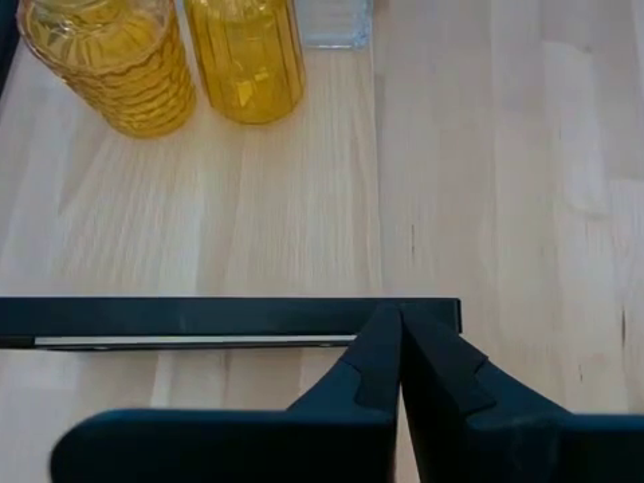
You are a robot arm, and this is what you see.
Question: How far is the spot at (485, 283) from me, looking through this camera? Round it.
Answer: 31 centimetres

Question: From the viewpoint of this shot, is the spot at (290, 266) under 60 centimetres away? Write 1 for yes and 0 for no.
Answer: 1

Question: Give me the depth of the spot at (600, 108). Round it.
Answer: 36 centimetres

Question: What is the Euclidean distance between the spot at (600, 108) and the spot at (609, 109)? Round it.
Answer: 1 centimetre

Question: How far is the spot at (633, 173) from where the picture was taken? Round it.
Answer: 34 centimetres

